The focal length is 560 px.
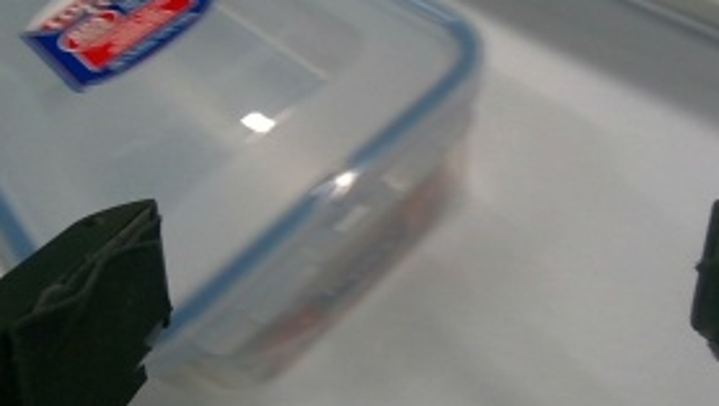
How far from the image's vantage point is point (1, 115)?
159mm

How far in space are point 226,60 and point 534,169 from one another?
11.2 cm

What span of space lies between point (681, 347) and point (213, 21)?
16.4cm

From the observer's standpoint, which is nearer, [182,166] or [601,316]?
[182,166]

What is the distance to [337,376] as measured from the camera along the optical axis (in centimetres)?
17.3

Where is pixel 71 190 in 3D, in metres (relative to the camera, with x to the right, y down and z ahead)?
(-0.072, -0.003, 0.142)

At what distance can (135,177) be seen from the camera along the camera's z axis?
14.0 centimetres

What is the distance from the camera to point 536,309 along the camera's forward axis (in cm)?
17.2

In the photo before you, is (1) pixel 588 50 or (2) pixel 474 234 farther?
(1) pixel 588 50

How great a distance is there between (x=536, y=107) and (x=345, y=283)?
0.100 meters

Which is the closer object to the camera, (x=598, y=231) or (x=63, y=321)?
(x=63, y=321)

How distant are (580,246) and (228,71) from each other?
0.398 ft

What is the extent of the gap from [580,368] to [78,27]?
18.0cm

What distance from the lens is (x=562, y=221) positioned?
0.612 ft

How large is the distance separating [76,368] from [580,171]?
0.172 metres

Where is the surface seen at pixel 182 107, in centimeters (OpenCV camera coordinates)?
(-4.6, -2.5, 14.9)

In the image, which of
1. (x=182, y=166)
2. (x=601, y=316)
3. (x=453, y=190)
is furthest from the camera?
(x=453, y=190)

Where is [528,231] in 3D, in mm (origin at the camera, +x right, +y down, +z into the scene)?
(57, 9, 186)

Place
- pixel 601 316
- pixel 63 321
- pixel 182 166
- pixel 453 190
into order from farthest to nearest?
pixel 453 190, pixel 601 316, pixel 182 166, pixel 63 321

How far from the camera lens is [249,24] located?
6.32 inches

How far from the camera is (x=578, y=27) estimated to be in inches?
9.15

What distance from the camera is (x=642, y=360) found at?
158 mm

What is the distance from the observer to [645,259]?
0.174 metres
